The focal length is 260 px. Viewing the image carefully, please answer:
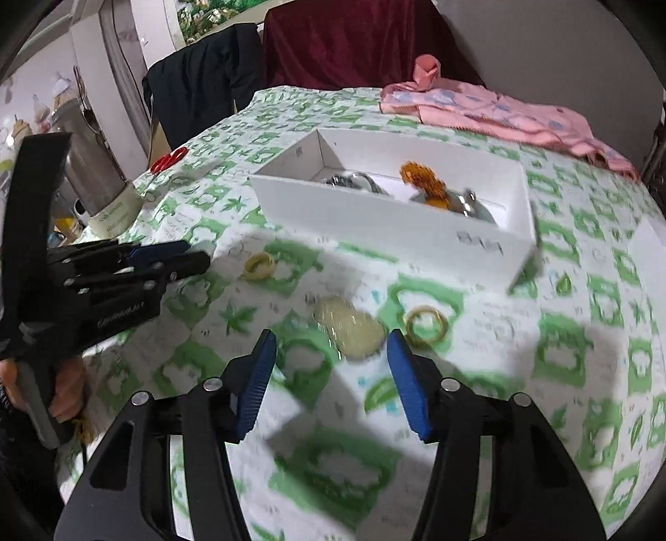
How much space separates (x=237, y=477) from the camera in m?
0.087

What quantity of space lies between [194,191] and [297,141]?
6.02 inches

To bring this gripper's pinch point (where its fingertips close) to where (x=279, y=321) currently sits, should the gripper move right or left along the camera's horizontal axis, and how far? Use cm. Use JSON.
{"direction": "left", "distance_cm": 3.0}

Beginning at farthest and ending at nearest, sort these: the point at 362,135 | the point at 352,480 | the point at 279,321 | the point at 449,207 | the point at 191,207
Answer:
the point at 191,207 → the point at 362,135 → the point at 449,207 → the point at 279,321 → the point at 352,480

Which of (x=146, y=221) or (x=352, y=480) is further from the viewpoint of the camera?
(x=146, y=221)

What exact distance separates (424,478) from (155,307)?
0.156 meters

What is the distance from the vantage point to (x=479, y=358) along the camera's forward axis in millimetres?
109

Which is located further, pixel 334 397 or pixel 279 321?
pixel 279 321

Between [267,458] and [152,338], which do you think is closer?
[267,458]

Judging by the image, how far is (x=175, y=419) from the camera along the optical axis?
0.056 m

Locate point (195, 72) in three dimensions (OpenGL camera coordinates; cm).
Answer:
(-47.4, 70.5, -59.4)

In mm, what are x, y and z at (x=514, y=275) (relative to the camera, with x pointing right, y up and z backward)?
(102, -1, -116)

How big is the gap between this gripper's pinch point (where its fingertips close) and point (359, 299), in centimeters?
3.1

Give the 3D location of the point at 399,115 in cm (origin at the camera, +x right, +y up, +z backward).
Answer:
(10.5, 24.2, -32.8)

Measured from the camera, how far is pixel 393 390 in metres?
0.109

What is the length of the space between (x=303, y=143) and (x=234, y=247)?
0.362 feet

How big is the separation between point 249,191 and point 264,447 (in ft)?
0.731

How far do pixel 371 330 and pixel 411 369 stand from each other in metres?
0.050

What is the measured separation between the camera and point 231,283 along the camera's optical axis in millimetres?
167

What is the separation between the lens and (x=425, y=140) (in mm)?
174

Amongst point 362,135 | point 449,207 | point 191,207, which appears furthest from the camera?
point 191,207

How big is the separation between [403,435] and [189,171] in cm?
40.2

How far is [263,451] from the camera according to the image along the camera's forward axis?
96 mm

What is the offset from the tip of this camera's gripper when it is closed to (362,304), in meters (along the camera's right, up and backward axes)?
(0.017, 0.019, -0.013)

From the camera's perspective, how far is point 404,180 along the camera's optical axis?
201 millimetres

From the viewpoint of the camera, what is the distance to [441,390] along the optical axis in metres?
0.065

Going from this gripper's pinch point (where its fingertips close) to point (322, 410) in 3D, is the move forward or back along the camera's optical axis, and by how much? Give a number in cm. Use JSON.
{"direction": "back", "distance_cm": 2.2}
